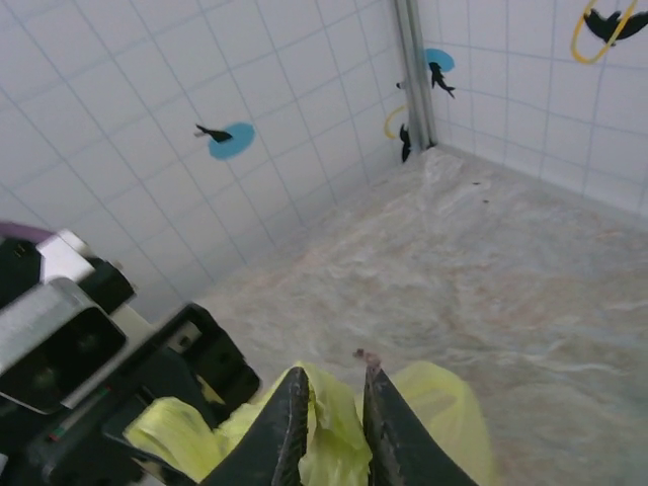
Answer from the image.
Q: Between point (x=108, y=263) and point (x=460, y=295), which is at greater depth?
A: point (x=460, y=295)
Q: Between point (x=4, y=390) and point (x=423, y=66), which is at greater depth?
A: point (x=423, y=66)
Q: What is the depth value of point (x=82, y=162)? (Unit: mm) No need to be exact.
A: 559
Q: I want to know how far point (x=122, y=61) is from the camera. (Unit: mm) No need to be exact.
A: 530
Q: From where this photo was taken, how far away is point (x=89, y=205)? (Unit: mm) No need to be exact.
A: 590
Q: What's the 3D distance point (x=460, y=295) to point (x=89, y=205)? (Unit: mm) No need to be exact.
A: 553
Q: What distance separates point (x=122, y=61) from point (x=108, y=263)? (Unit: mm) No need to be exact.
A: 479
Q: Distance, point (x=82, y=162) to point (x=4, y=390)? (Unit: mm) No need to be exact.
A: 514
